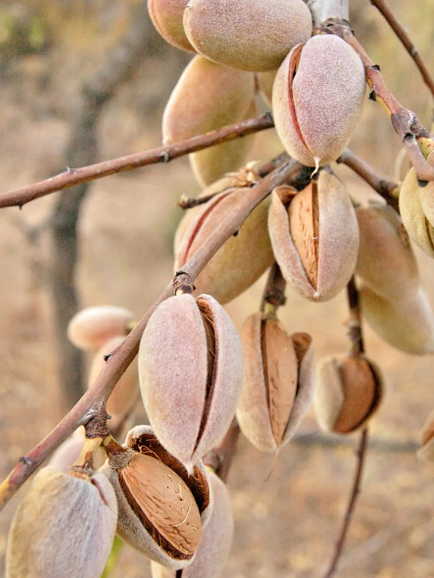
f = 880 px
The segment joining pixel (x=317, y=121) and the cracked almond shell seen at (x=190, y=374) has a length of 0.08 m.
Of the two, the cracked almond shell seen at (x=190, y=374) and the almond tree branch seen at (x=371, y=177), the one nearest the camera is the cracked almond shell.
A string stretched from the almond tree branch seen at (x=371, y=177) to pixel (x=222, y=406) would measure 0.10 m.
